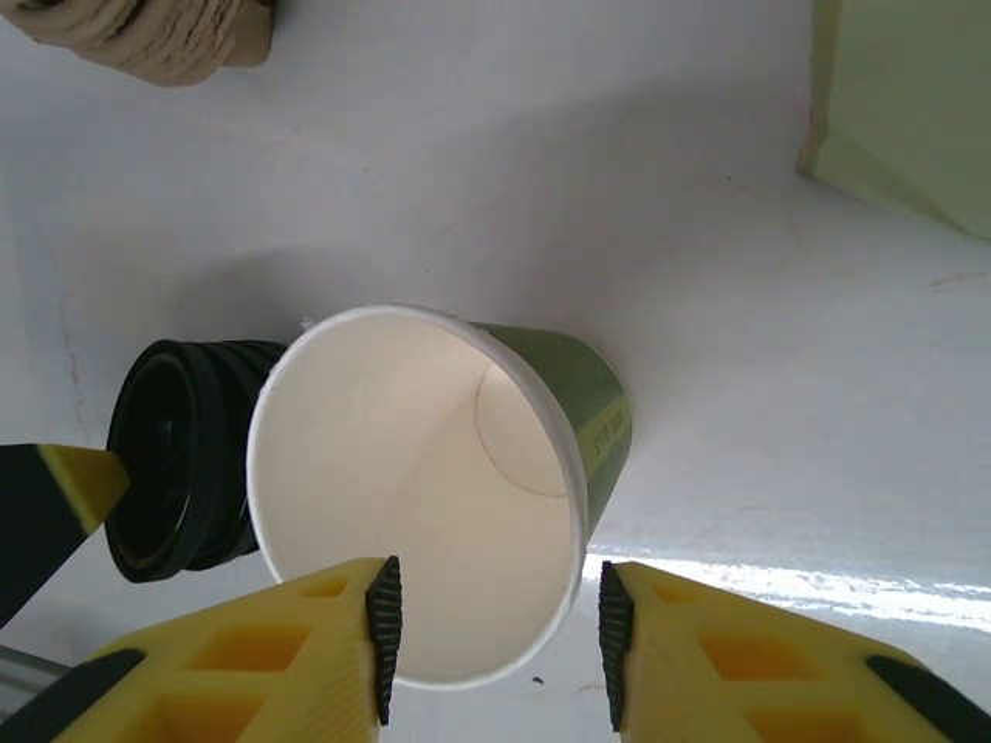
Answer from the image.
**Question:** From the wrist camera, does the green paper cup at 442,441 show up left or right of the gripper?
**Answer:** left

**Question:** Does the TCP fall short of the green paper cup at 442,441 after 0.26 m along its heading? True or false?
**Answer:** false

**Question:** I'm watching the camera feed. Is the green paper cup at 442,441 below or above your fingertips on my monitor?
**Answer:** above

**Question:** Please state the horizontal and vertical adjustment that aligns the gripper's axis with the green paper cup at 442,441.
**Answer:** left: 0.021 m, then down: 0.053 m

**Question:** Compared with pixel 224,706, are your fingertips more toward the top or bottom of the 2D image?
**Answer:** top

